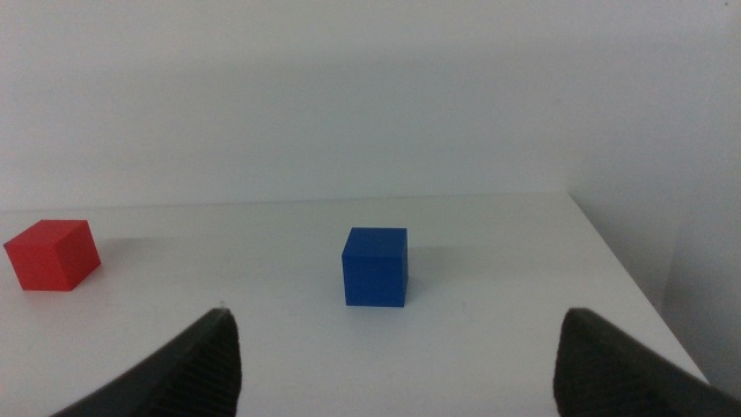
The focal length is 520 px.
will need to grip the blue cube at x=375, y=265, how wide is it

2.1 inches

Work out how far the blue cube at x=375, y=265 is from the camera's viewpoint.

16.8 inches

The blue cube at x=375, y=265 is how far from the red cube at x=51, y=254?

12.0 inches

